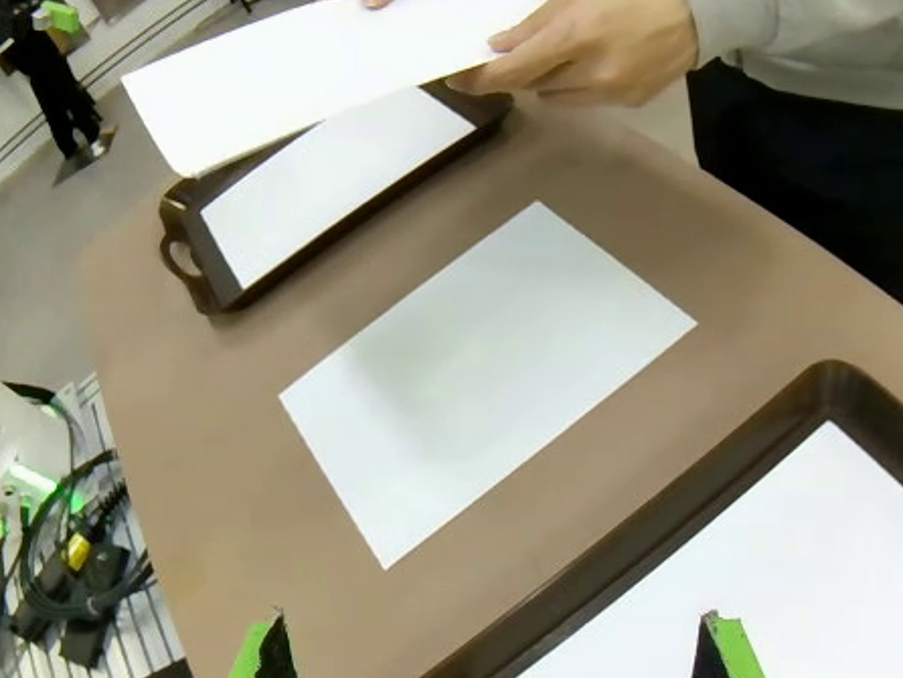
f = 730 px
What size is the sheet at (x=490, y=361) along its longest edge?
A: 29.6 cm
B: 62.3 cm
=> A
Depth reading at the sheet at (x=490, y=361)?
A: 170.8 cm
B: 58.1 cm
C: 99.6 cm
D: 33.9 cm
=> B
